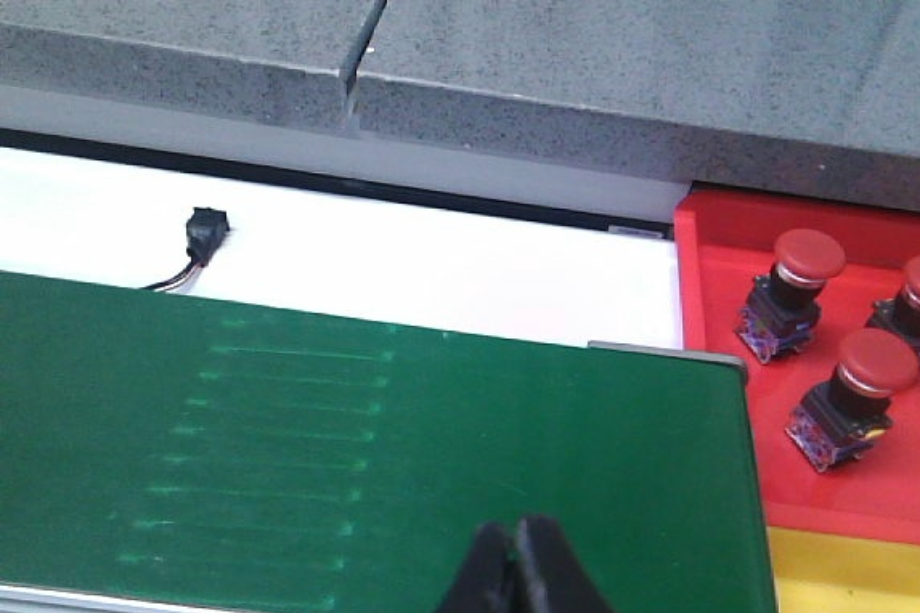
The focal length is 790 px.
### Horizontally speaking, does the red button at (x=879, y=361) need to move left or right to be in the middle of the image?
left

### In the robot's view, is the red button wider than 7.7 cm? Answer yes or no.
No

